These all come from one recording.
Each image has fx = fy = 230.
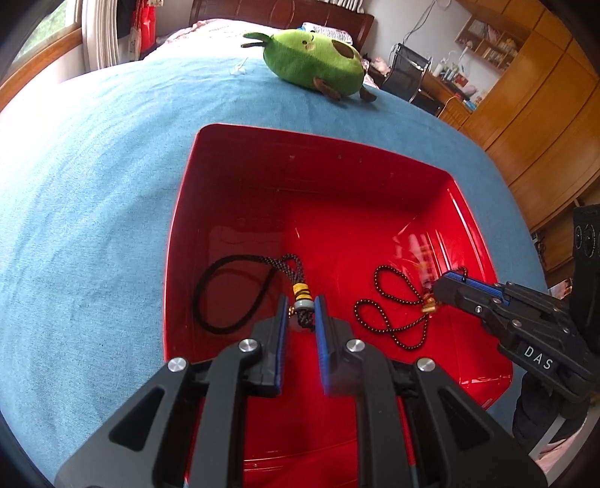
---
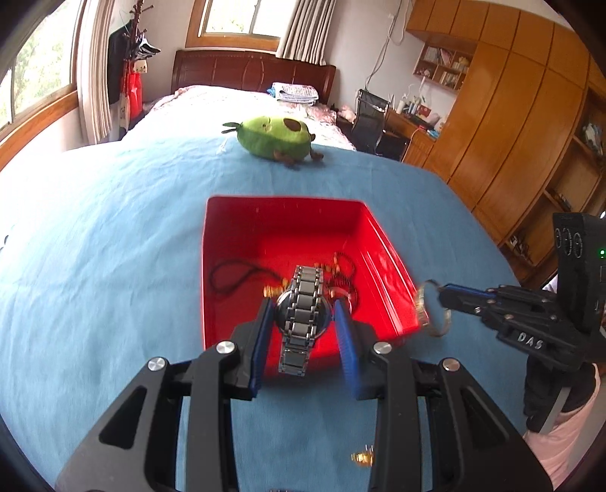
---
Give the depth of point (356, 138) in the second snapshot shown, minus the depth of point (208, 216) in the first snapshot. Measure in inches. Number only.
80.9
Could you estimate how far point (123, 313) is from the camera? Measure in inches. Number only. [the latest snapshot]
8.4
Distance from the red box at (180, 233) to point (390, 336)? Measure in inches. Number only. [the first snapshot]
6.9
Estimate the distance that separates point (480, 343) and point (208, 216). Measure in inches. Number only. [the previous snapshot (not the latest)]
10.9
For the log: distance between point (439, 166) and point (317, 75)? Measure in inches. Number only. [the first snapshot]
10.3
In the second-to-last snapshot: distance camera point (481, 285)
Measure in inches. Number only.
5.0
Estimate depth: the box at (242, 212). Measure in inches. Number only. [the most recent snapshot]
13.0
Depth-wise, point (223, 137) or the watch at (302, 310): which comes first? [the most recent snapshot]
watch at (302, 310)
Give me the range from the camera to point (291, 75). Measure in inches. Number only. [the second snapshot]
80.7
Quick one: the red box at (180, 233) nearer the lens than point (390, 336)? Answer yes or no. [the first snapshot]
Yes.
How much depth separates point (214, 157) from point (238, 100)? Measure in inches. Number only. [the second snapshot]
52.5
